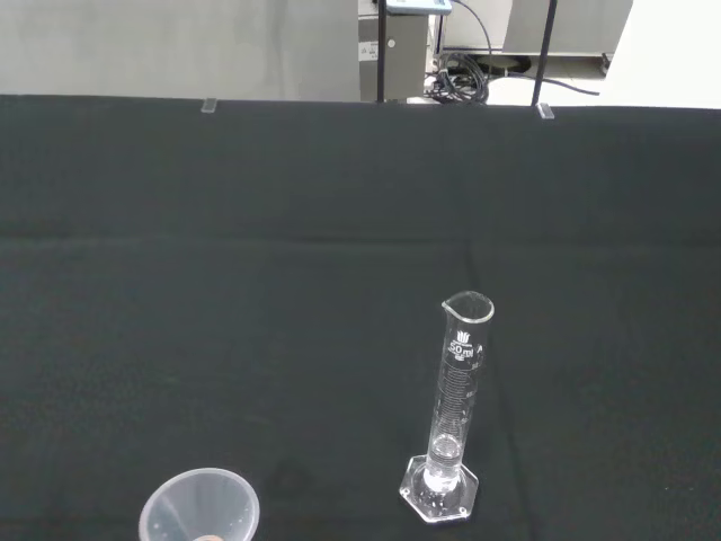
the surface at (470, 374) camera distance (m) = 0.442
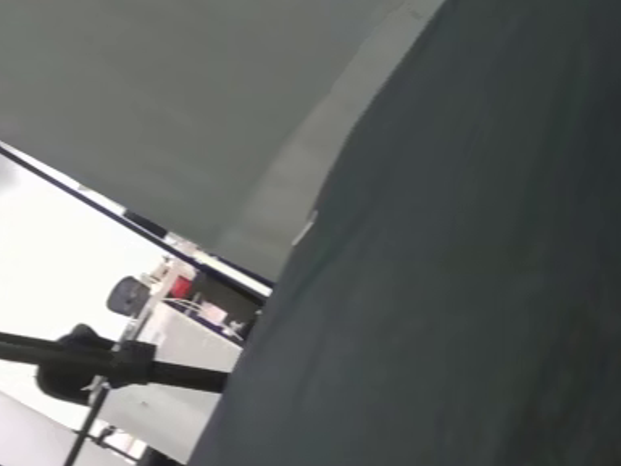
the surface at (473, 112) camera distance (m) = 0.507
